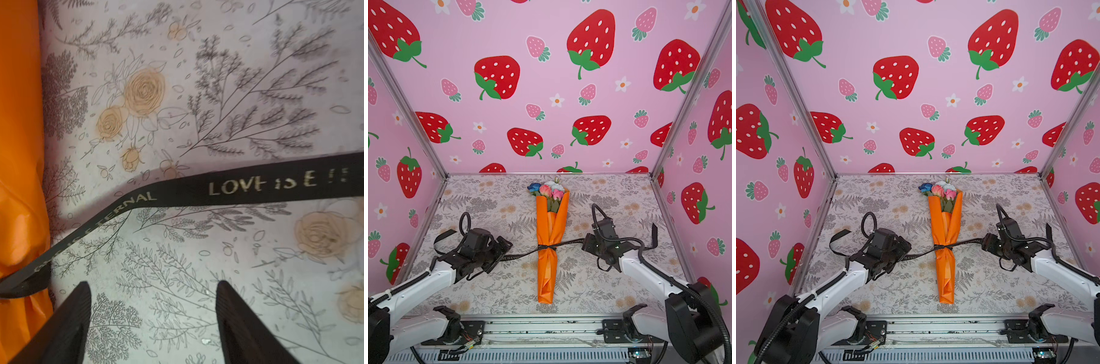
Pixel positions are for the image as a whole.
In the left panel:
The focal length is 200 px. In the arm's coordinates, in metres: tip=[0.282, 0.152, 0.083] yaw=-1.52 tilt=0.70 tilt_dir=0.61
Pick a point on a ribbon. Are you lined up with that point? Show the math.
Ribbon: at (259, 186)
Where the gripper would land if it went straight down: (187, 256)
Gap right in the image ≈ 0.053 m
Gap up in the image ≈ 0.049 m
Image right, in the arm's axes = (cos(yaw), sin(yaw)) = (cos(-1.52), sin(-1.52)) = (0.051, -0.999)
Image up, in the arm's axes = (-sin(yaw), cos(yaw)) = (0.999, 0.051)
Move = gap right × image right + gap up × image up = 0.053 × (0.051, -0.999) + 0.049 × (0.999, 0.051) = (0.052, -0.050) m
Goal = tip + move = (0.282, 0.152) + (0.052, -0.050) = (0.334, 0.102) m
Distance to move = √(0.052² + (-0.050)²) = 0.072 m
Lined up (within 0.02 m)? 0.072 ≥ 0.02, so no
